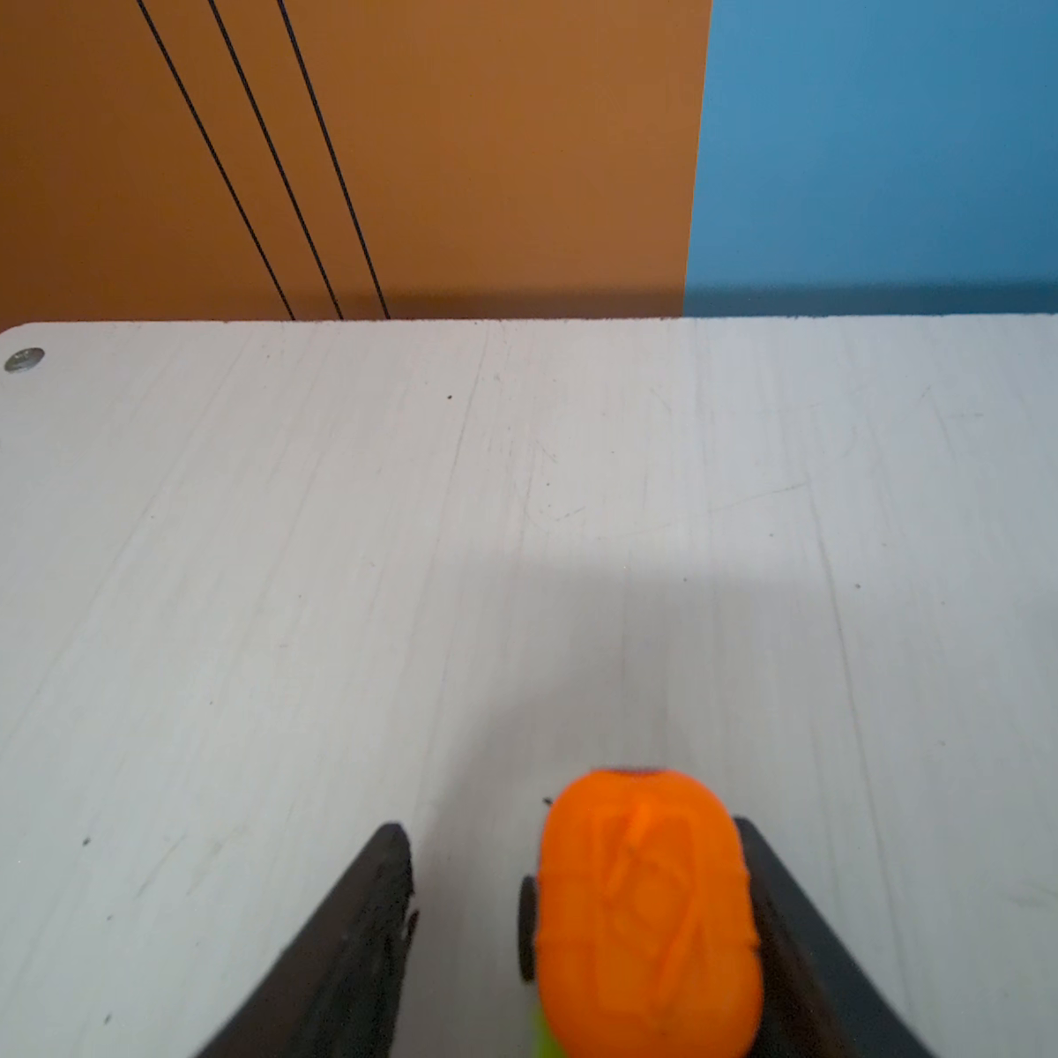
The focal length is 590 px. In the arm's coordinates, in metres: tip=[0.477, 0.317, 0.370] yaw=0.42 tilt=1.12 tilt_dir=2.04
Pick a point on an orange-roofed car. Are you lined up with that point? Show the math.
Orange-roofed car: pixel (645, 915)
Spot straight below the gripper: (554, 850)
Gap right in the picture ≈ 0.013 m
Gap up in the picture ≈ -0.010 m
Picture right, in the arm's axes = (cos(yaw), sin(yaw)) = (cos(0.42), sin(0.42)) = (0.913, 0.408)
Picture up, in the arm's axes = (-sin(yaw), cos(yaw)) = (-0.408, 0.913)
Move = gap right × picture right + gap up × picture up = 0.013 × (0.913, 0.408) + (-0.010) × (-0.408, 0.913) = (0.016, -0.004) m
Target = tip + move = (0.477, 0.317) + (0.016, -0.004) = (0.493, 0.313) m
Distance to move = √(0.016² + (-0.004)²) = 0.016 m
Lined up (within 0.02 m)? 0.016 < 0.02, so yes
